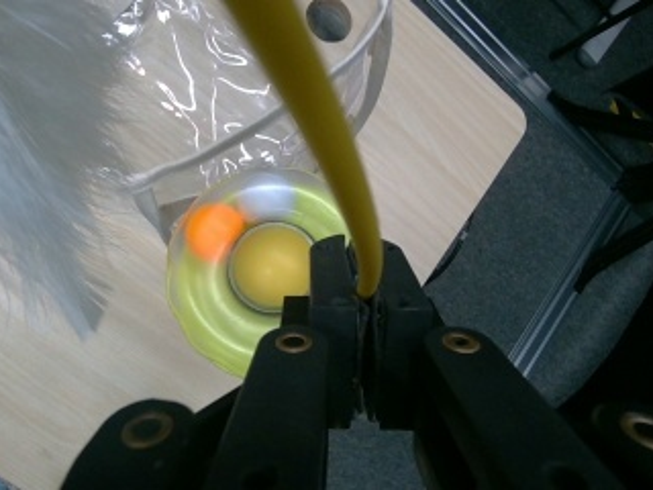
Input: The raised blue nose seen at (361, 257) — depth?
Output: not visible
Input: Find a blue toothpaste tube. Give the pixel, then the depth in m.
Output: no blue toothpaste tube in view
